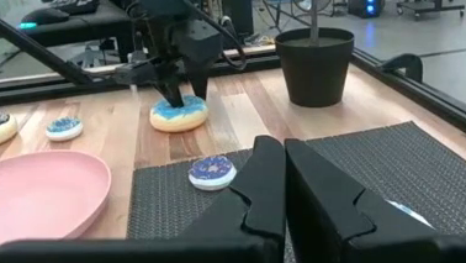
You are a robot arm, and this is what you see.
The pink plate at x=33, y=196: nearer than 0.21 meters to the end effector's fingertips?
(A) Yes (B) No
B
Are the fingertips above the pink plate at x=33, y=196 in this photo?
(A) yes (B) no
A
